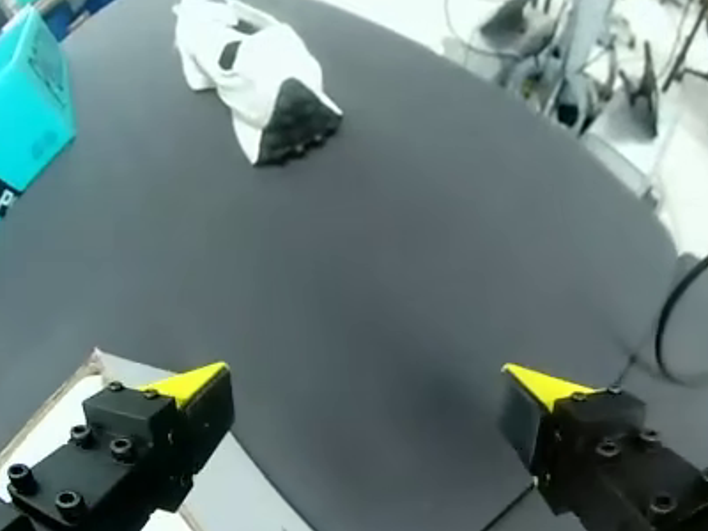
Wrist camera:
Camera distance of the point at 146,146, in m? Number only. 0.360
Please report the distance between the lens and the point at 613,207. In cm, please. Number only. 25.8
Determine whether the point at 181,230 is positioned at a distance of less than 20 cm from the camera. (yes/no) no
